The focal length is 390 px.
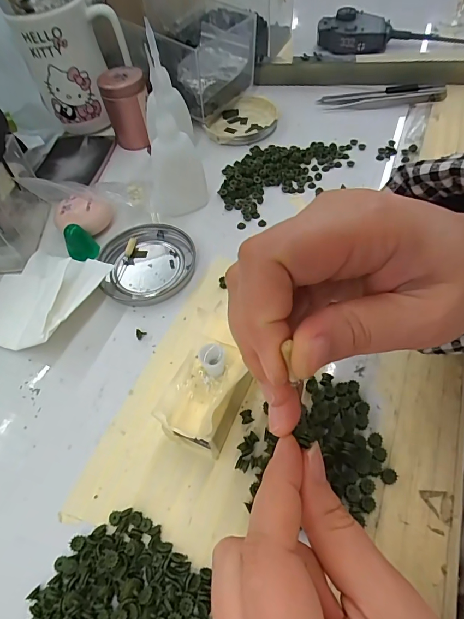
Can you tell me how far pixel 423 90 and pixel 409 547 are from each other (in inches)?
16.80

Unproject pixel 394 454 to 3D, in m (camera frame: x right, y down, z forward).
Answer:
(0.091, 0.082, 0.218)

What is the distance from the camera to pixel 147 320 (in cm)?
28.5

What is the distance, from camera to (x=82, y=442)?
9.44 inches

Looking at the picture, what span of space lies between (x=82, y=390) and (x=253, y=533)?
174mm

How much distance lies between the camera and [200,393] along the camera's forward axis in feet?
0.705

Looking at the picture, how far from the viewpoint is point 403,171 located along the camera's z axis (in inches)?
7.73

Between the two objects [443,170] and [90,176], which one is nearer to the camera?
[443,170]

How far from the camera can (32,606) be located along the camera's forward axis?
0.190 m

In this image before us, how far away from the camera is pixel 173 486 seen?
0.219m

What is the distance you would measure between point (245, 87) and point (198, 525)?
0.436 m

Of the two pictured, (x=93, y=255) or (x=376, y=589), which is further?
(x=93, y=255)

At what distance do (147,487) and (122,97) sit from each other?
0.344 metres

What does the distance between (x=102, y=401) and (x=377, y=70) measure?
441 millimetres

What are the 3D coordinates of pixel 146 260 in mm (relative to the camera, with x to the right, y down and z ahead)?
(-70, -40, 318)

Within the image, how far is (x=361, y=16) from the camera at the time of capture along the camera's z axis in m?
0.474

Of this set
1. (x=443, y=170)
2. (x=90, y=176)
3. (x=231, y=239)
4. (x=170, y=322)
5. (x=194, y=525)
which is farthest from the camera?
(x=90, y=176)

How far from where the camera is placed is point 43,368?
0.270 meters

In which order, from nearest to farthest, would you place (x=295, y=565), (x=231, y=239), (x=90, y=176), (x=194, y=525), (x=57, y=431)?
(x=295, y=565), (x=194, y=525), (x=57, y=431), (x=231, y=239), (x=90, y=176)

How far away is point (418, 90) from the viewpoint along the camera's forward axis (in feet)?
1.353

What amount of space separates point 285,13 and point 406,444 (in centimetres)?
53.8

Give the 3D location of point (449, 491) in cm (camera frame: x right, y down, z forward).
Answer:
(11.5, 9.6, 20.4)

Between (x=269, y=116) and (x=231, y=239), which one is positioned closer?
(x=231, y=239)
